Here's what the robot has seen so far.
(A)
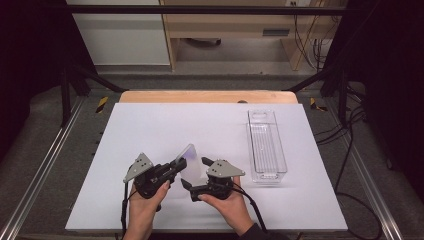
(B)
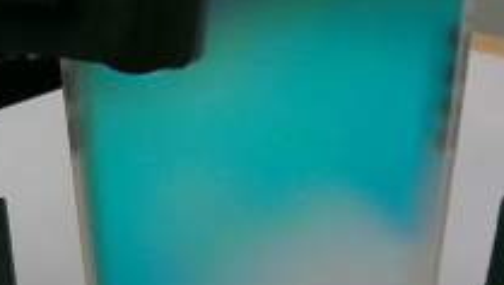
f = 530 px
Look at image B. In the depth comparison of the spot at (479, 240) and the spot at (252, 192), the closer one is the spot at (252, 192).
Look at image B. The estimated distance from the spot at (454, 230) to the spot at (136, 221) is 0.196 m.
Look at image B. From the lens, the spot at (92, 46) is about 0.066 m away.
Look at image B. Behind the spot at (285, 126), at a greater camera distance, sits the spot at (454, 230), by 0.158 m.
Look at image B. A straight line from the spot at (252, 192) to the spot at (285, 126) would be 0.014 m long.
